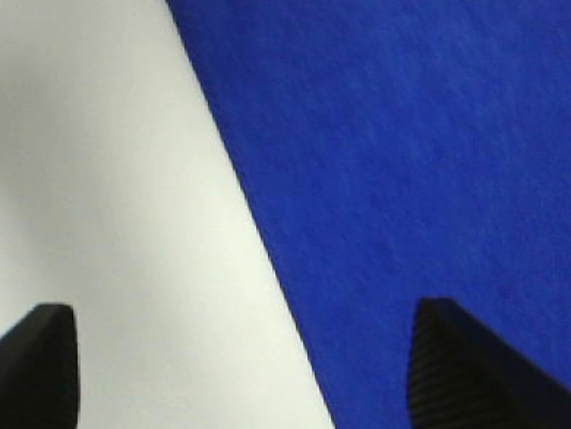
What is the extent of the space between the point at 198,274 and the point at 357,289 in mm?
69

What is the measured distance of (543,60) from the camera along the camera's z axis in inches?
12.06

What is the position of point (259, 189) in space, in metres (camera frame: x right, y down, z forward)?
(-0.010, -0.010, 0.282)

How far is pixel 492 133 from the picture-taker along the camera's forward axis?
30.8cm

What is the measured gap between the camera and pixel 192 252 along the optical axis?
281mm

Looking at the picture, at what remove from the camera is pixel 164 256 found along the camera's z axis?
0.277 m

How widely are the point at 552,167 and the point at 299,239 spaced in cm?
11.8

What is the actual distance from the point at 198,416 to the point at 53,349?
20.7 centimetres

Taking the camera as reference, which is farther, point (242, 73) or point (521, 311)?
point (521, 311)

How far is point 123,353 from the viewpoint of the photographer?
0.929 feet

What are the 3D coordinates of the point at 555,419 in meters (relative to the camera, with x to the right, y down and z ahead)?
(0.030, 0.023, 0.086)

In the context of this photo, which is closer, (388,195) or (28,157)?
(28,157)

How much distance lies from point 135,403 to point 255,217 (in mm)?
88

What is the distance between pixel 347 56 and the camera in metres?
0.278

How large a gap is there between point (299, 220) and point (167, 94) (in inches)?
2.91

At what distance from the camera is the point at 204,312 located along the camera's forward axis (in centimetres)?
28.9

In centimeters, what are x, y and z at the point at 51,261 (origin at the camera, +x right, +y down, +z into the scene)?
(-8.6, 1.7, 26.4)

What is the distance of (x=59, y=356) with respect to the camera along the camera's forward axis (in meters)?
0.106

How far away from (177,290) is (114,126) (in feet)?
0.228

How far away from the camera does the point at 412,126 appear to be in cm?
29.6
